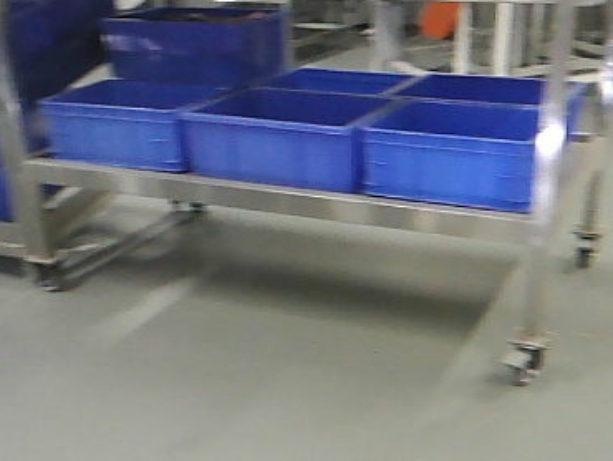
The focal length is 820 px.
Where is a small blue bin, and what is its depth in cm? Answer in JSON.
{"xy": [448, 153], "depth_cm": 186.4}
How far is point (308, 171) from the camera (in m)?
2.011
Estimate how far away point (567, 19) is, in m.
1.546
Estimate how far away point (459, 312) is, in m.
2.269
